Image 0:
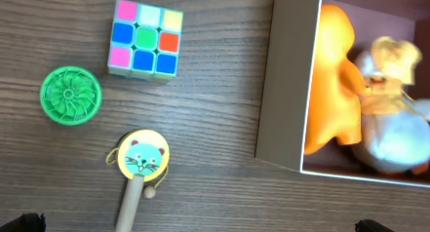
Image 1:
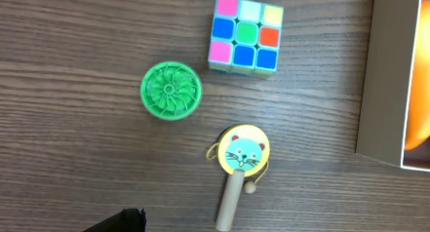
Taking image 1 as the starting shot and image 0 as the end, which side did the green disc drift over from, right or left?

right

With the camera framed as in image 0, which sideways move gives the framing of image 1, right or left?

left

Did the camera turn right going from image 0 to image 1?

no

